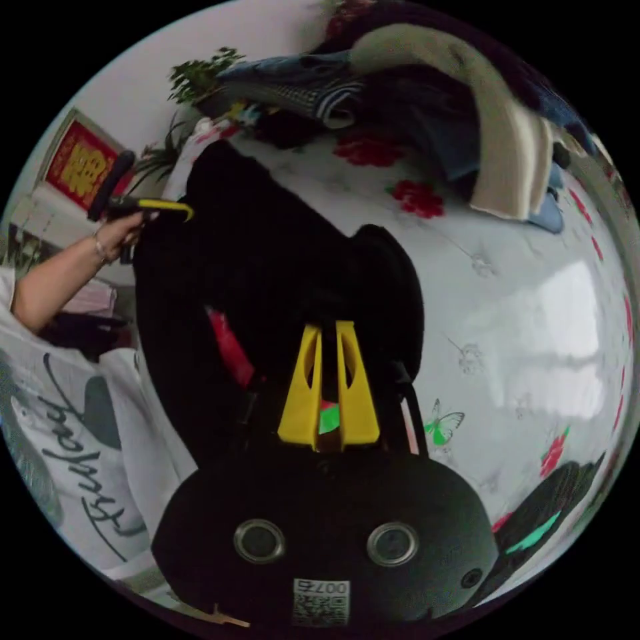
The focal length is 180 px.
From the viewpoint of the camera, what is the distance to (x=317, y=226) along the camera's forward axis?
0.858ft

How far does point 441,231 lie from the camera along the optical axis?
0.726 ft

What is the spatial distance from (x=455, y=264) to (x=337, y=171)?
0.871ft

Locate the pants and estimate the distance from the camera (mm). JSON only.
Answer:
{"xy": [266, 254], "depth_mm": 264}

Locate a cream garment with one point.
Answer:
(506,133)

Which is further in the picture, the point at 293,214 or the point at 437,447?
the point at 293,214

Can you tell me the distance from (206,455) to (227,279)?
0.290m

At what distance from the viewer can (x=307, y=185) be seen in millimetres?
284

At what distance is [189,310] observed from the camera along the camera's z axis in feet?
0.902

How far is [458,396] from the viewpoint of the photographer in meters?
0.184

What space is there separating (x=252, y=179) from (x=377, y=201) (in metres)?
0.272

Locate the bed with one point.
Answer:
(533, 300)

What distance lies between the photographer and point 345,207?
0.259 metres

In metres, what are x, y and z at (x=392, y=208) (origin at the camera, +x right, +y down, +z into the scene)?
(0.114, -0.184, 0.243)

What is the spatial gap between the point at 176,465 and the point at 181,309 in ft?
1.030

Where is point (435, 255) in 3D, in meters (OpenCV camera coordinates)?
(0.163, -0.100, 0.219)

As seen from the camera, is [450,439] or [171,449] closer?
[450,439]

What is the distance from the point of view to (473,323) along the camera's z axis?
19.5 centimetres

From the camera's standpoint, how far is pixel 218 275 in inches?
10.76
